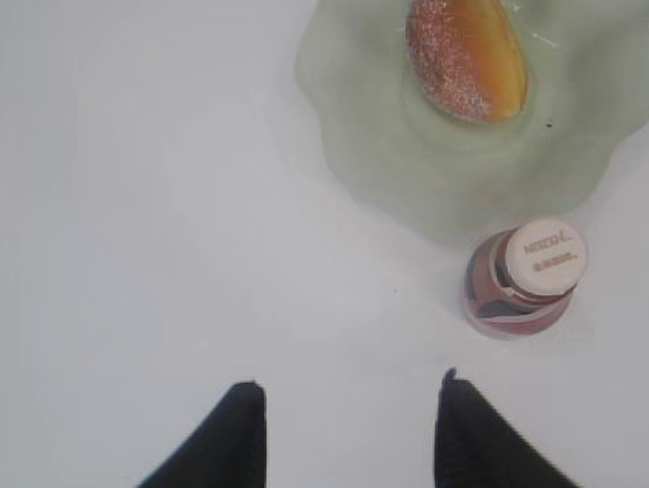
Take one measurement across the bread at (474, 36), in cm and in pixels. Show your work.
True size ≈ 6.4 cm
Edges: (412, 63), (510, 21)
Size in the image = √((510 − 412)² + (63 − 21)²) = 107 px
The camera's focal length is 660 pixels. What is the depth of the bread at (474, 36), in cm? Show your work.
Distance = focal length × true size ÷ size in the image = 660 × 6.4 ÷ 107 = 39.5 cm
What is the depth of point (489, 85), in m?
0.40
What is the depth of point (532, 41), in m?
0.45
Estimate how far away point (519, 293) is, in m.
0.29
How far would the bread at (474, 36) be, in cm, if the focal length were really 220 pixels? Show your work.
Distance = focal length × true size ÷ size in the image = 220 × 6.4 ÷ 107 = 13.2 cm
